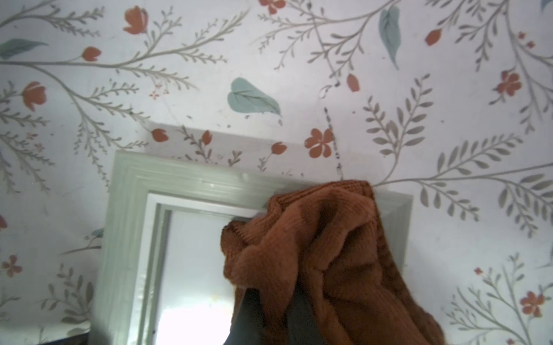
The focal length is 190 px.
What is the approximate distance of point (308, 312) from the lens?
6.6 cm

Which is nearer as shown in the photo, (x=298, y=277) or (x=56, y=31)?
(x=298, y=277)

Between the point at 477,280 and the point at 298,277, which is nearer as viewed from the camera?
the point at 298,277

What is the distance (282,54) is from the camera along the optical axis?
112 mm

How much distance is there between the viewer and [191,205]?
9.8 cm

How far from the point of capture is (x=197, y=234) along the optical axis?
11.3 centimetres

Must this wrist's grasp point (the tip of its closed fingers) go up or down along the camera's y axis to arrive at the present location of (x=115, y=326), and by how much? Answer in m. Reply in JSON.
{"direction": "down", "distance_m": 0.023}

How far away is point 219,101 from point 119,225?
8.0cm

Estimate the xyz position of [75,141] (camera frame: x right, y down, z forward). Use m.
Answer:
(-0.119, -0.015, 0.116)

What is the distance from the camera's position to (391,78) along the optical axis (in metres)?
0.110

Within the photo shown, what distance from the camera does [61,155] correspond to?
116 millimetres

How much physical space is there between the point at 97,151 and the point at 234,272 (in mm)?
109

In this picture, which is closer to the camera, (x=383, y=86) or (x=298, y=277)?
(x=298, y=277)

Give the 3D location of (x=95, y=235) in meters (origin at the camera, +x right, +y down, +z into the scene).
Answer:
(-0.107, 0.037, 0.115)

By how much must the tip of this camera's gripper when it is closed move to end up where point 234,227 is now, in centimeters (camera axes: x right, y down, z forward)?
(-2.1, -2.2, 0.6)

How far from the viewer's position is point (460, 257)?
10.8cm

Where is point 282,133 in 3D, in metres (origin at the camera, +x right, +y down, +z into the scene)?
(0.005, -0.019, 0.112)

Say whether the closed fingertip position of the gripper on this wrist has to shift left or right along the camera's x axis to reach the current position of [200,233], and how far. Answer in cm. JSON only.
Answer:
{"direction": "left", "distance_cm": 4.4}

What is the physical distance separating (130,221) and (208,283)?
53 mm

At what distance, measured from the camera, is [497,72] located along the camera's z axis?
0.108 m

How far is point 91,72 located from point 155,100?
0.042 metres

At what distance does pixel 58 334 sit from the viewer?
116 mm

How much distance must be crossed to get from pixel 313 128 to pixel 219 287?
102mm

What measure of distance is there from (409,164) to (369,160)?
22 millimetres

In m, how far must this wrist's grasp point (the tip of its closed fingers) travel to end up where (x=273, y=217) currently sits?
0.028
